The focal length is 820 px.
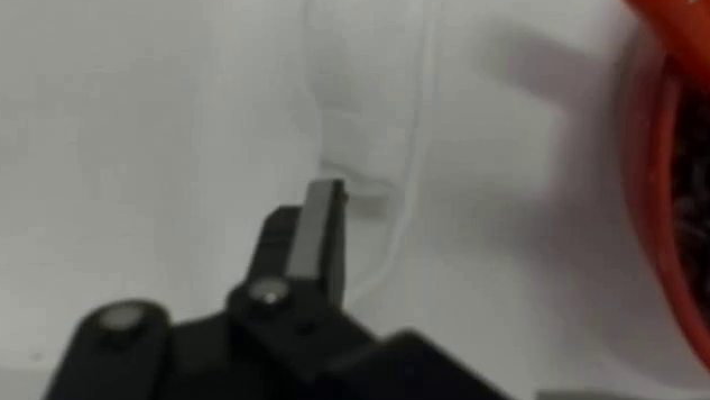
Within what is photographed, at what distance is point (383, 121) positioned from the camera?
0.215 meters

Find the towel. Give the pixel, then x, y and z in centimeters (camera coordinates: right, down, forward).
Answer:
(25,53), at (-7.6, -3.4, 19.4)

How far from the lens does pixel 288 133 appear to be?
0.215 m

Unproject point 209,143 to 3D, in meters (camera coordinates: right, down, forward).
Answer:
(-0.037, -0.015, 0.210)

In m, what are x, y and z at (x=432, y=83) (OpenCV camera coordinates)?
(0.022, -0.033, 0.229)

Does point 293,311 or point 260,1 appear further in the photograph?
point 260,1

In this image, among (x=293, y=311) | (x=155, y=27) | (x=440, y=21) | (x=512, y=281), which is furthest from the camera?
(x=512, y=281)

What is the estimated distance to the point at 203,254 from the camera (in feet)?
0.714

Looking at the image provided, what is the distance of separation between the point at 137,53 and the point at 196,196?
1.53 inches

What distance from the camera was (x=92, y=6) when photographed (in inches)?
7.60

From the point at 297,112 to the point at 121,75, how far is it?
1.75 inches

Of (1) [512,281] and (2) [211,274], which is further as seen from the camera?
(1) [512,281]

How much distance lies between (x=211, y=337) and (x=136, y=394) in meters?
0.020

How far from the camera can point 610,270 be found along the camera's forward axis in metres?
0.265

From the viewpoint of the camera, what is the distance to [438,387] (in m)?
0.092

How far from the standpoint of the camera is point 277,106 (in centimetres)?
21.2

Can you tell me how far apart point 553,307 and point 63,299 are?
0.143m

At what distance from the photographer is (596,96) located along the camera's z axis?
25.0 centimetres
